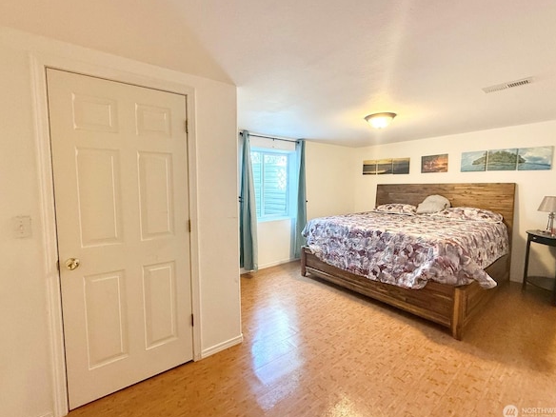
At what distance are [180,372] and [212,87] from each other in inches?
83.6

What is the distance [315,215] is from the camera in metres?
4.88

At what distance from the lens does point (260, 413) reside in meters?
1.55

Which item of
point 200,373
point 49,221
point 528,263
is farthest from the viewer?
point 528,263

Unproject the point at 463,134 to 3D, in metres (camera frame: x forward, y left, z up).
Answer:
(3.93, -2.81, 1.13)

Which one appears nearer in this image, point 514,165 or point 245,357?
point 245,357

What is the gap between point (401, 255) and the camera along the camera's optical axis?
8.76ft

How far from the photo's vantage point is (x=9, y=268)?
4.34ft

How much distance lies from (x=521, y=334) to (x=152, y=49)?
3655 mm

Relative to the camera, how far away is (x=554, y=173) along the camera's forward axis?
326 cm

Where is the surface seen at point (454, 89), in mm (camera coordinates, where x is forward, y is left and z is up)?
(2100, -1441, 980)

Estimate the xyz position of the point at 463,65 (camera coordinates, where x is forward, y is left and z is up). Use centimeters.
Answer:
(168, -121, 94)

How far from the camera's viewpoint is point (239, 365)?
196cm

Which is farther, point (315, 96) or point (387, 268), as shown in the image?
point (387, 268)

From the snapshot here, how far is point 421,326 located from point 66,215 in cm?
301

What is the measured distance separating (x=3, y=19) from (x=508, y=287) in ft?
17.1

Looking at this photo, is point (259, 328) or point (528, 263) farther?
point (528, 263)

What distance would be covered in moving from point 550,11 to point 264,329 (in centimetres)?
277

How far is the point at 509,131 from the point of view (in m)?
3.53

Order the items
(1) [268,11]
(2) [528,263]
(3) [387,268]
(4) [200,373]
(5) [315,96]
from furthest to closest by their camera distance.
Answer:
1. (2) [528,263]
2. (3) [387,268]
3. (5) [315,96]
4. (4) [200,373]
5. (1) [268,11]

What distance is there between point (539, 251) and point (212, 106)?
4.38 metres

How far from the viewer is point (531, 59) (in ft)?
5.34

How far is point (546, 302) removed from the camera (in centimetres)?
297
